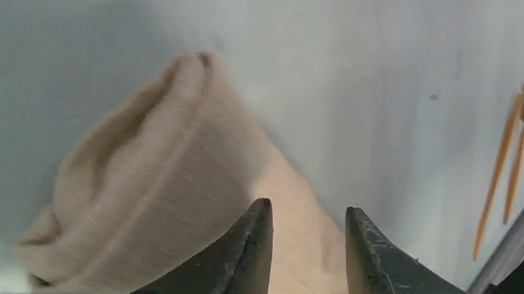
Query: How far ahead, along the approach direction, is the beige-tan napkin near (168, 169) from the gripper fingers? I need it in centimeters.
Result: 1.8
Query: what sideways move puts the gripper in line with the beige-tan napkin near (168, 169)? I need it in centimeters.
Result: left by 4.8
